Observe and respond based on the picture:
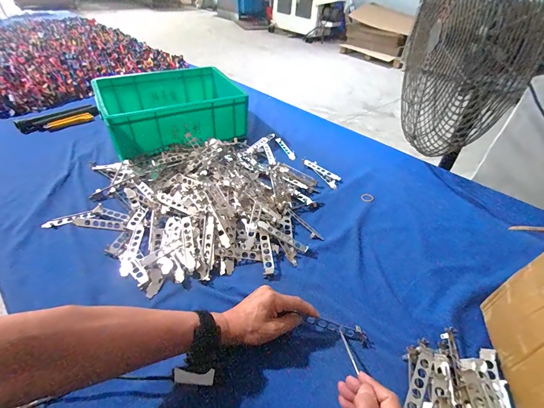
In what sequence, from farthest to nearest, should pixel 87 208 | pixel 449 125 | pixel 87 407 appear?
pixel 449 125
pixel 87 208
pixel 87 407

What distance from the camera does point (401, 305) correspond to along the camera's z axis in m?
0.495

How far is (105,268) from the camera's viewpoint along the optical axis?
0.531 metres

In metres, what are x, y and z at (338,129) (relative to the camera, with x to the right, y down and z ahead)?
(0.241, -0.270, 1.020)

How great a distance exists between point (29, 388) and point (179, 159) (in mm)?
576

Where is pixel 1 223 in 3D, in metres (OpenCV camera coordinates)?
(-0.580, 0.042, 0.602)

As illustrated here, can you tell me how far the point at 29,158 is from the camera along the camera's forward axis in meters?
0.806

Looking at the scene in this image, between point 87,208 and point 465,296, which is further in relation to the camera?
point 87,208

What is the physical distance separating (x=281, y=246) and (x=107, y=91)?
0.788 m

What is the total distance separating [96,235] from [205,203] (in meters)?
0.238

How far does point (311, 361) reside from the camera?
42.7cm

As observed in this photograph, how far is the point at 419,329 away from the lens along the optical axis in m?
0.460

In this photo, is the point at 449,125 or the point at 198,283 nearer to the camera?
the point at 198,283

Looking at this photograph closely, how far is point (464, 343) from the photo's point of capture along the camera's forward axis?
0.451m

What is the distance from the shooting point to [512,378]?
39.5cm

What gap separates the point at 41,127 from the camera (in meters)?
0.932

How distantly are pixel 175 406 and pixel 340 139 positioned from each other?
841mm

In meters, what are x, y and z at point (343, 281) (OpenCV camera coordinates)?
(0.135, 0.147, 0.533)

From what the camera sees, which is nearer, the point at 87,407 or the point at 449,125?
the point at 87,407

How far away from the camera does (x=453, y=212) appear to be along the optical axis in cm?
72.3

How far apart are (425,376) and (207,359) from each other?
314 mm

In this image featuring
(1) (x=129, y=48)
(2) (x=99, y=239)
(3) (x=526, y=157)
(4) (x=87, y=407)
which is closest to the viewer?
(4) (x=87, y=407)

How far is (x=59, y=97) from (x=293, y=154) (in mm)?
1007
